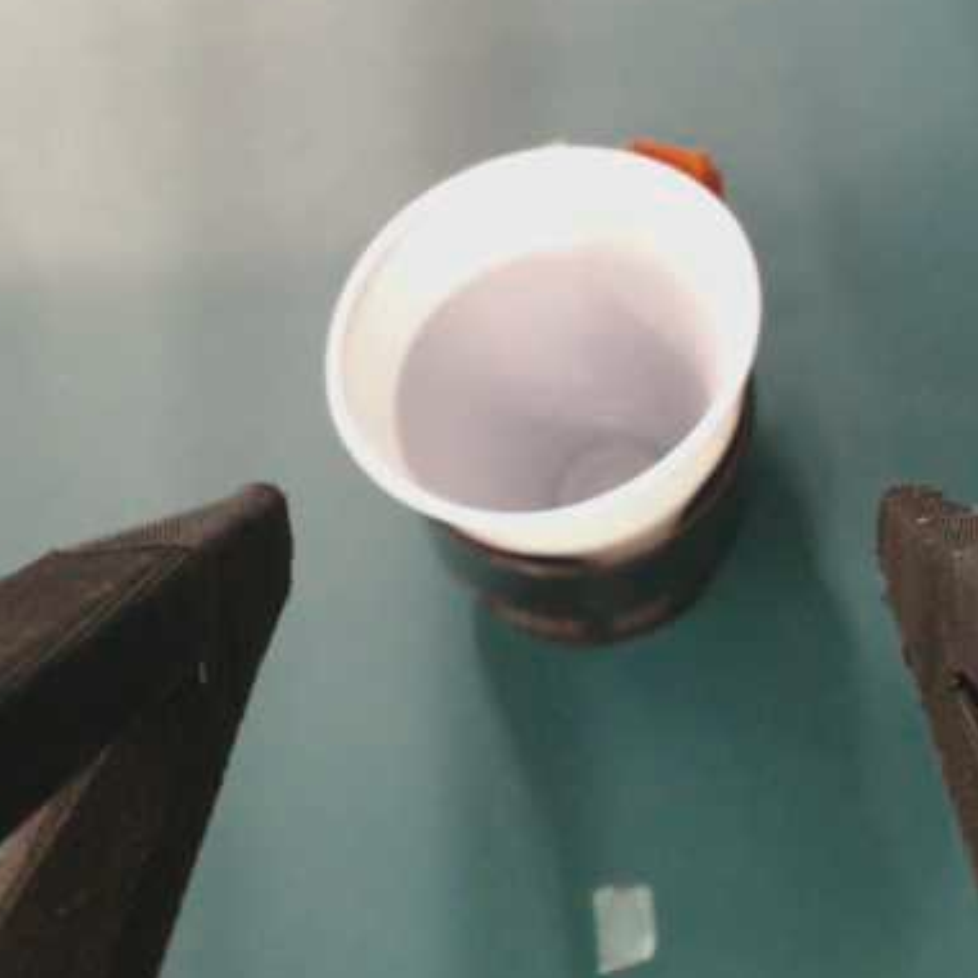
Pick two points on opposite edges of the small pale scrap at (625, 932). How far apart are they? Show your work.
Physical size ≈ 1.7 cm
Edge pixels: (622, 887), (629, 969)
Size in pixels = √((629 − 622)² + (969 − 887)²) = 82 px
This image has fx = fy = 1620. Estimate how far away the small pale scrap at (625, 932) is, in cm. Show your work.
Depth = focal length × physical size / size in pixels = 1620 × 1.7 / 82 = 33.6 cm
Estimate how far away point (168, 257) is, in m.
0.399
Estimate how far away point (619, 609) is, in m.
0.338
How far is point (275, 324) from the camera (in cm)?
39.2
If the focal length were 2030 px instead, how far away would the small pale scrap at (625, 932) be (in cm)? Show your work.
Depth = focal length × physical size / size in pixels = 2030 × 1.7 / 82 = 42.1 cm
